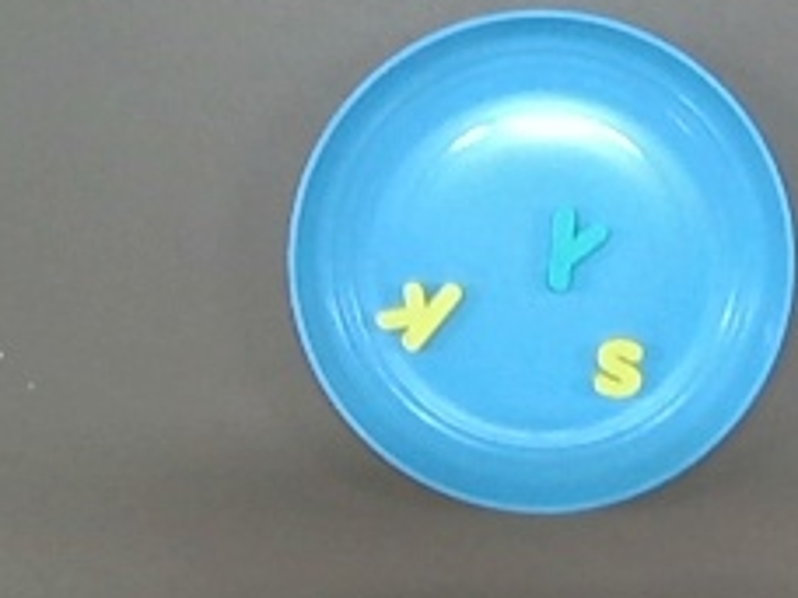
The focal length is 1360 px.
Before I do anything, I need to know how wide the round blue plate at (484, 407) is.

Approximately 19.9cm.

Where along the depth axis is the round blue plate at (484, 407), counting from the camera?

The camera is 55.5cm from the round blue plate at (484, 407).

